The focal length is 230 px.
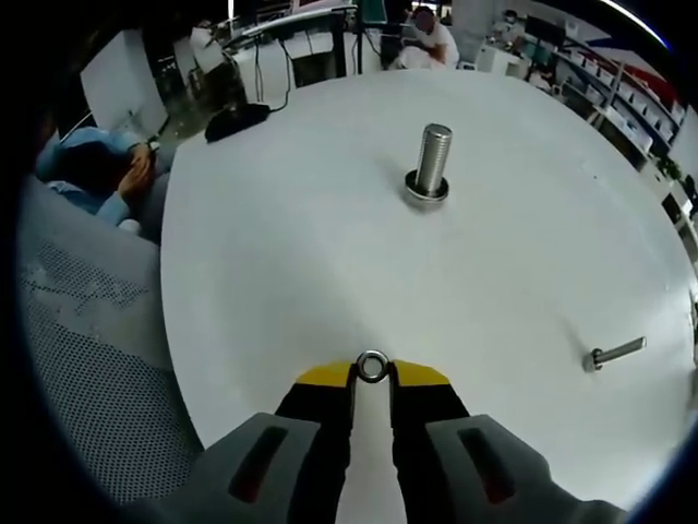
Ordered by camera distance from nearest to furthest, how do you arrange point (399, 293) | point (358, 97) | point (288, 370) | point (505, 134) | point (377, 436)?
point (377, 436)
point (288, 370)
point (399, 293)
point (505, 134)
point (358, 97)

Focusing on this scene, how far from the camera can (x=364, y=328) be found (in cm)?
13.4

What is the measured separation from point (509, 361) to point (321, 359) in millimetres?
119

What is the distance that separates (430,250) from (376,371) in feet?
0.29

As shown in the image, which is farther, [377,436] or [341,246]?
[341,246]

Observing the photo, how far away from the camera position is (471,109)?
29.4 centimetres

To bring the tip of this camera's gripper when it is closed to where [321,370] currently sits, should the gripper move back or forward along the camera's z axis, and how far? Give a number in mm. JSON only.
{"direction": "back", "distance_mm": 33}

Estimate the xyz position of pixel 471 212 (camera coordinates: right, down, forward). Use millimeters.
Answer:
(90, -40, 177)

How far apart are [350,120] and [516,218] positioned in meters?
0.23

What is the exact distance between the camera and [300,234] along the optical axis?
0.557 ft

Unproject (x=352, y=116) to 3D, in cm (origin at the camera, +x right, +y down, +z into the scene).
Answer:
(-1.6, -19.3, 26.7)

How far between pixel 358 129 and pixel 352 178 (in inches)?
3.80

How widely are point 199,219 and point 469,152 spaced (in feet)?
0.98

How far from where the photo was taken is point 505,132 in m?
0.26

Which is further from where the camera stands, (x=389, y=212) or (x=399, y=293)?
(x=389, y=212)

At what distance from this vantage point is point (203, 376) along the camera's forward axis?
11.5 centimetres

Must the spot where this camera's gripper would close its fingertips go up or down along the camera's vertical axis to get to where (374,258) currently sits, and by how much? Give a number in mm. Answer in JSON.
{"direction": "up", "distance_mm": 57}

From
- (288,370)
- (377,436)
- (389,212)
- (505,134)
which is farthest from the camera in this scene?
(505,134)

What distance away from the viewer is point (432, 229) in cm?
16.8

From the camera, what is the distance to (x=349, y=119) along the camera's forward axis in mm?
262

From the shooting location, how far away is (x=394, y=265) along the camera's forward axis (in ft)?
0.51

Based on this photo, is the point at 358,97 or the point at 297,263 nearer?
the point at 297,263

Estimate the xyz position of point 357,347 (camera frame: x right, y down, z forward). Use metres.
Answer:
(-0.004, 0.051, 0.128)

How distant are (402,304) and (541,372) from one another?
0.373 feet

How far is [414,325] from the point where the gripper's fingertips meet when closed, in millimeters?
25

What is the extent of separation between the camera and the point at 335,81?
367mm

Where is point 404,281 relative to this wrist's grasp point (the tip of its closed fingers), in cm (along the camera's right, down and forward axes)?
(1.4, -4.2, 2.1)
